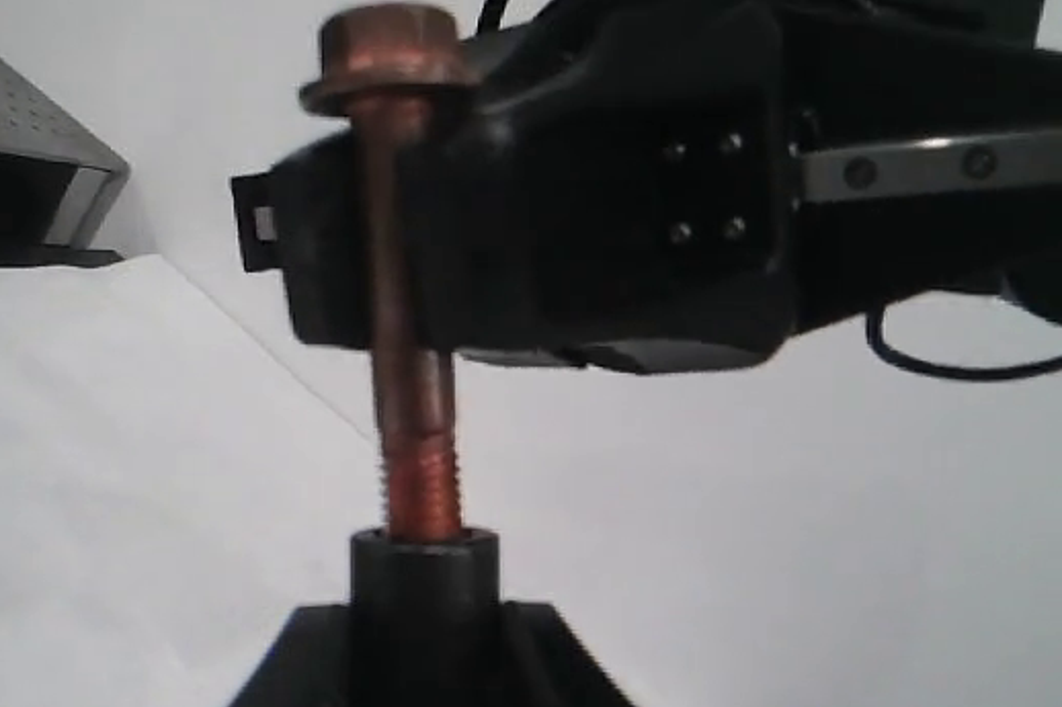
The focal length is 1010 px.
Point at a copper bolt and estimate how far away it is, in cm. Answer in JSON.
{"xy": [390, 58], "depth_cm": 10.3}
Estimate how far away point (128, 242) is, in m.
0.86
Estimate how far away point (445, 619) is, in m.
0.11
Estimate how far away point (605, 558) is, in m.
0.76
